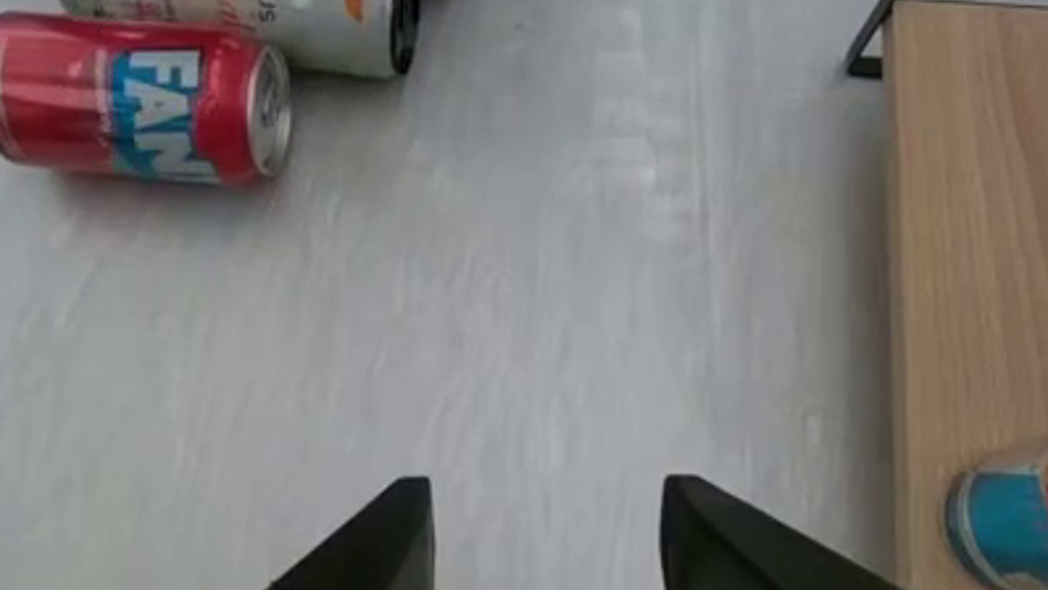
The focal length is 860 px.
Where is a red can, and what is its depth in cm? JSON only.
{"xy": [151, 101], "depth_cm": 34.0}
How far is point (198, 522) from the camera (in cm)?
36.5
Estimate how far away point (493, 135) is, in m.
0.412
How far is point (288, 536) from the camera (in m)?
0.364
